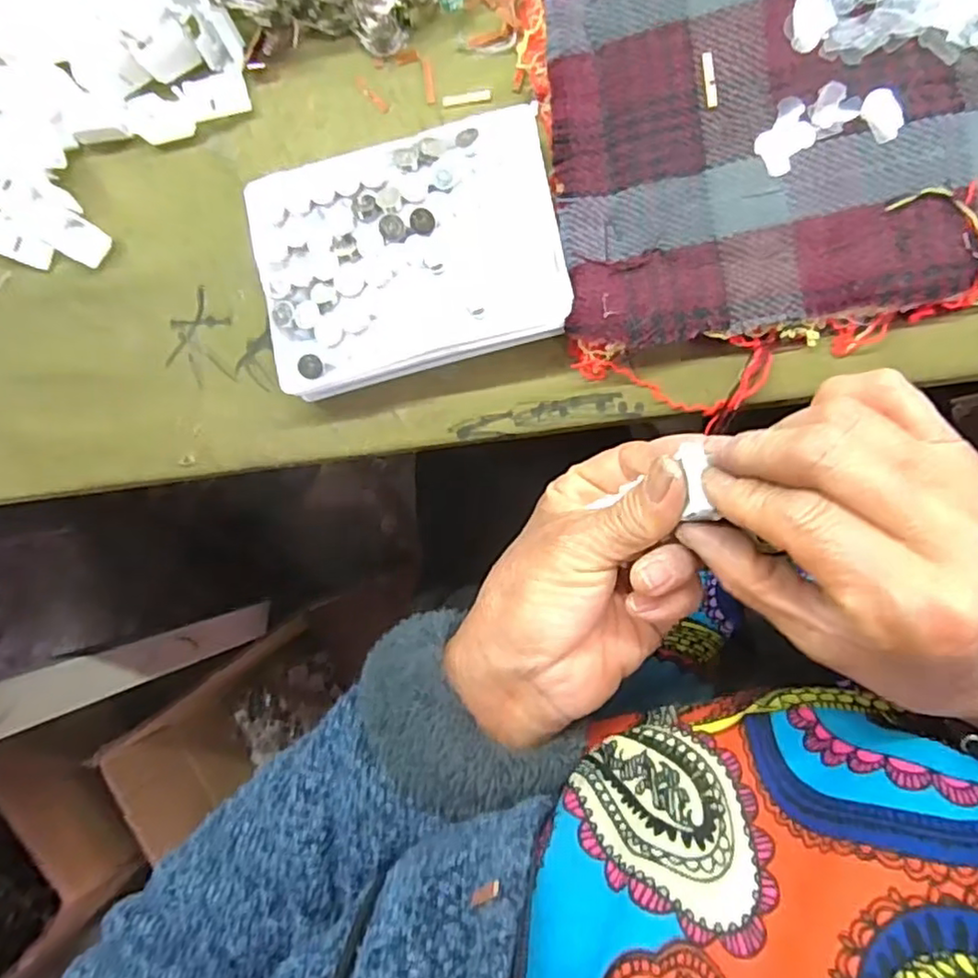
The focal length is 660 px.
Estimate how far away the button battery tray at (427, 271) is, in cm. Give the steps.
Opposite edges: (263, 296), (556, 215)
Real size ≈ 13.1 cm
Size in pixels = √((556 − 263)² + (296 − 215)²) = 304 px
Distance from the camera = focal length × real size ÷ size in pixels = 660 × 13.1 ÷ 304 = 28.4 cm
